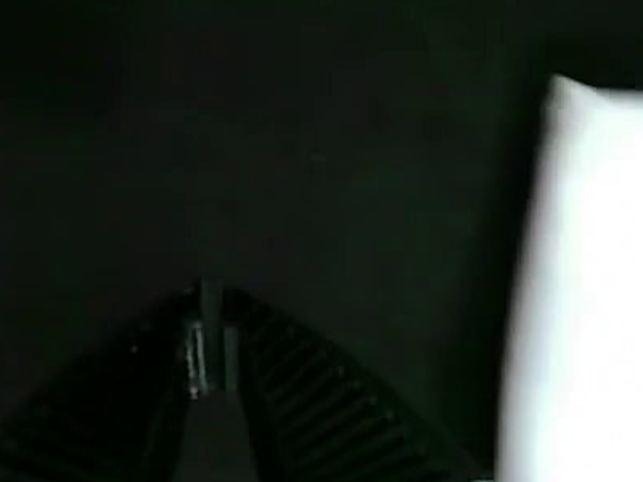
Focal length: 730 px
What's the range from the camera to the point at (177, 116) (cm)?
Around 13.8 cm.
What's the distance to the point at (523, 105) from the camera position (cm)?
Around 14.0 cm.
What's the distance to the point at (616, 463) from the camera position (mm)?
Around 165 mm.
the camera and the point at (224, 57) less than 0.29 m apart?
Yes.
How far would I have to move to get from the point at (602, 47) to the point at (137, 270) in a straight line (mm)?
Around 100 mm.
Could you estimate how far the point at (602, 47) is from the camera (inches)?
Around 5.4 in.
